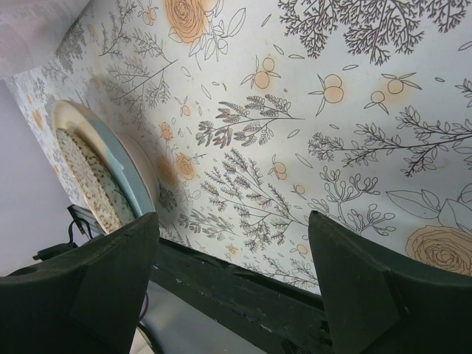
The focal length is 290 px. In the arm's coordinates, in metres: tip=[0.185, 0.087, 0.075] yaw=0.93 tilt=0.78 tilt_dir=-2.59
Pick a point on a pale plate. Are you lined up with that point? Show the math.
Pale plate: pixel (72, 117)
Going straight down, the gripper lands at: (302, 167)
Gap right in the picture ≈ -0.255 m
Gap up in the picture ≈ -0.022 m, after correcting for the viewing angle (in raw pixels, the point is above the landing spot)
Picture right, in the arm's axes = (cos(yaw), sin(yaw)) = (cos(0.93), sin(0.93)) = (0.598, 0.802)
Picture up, in the arm's axes = (-sin(yaw), cos(yaw)) = (-0.802, 0.598)
Move = gap right × picture right + gap up × picture up = -0.255 × (0.598, 0.802) + (-0.022) × (-0.802, 0.598) = (-0.135, -0.218) m
Target = tip + move = (0.185, 0.087) + (-0.135, -0.218) = (0.050, -0.131) m
Length of the move = √((-0.135)² + (-0.218)²) = 0.256 m
Lined up (within 0.02 m)? 0.256 ≥ 0.02, so no
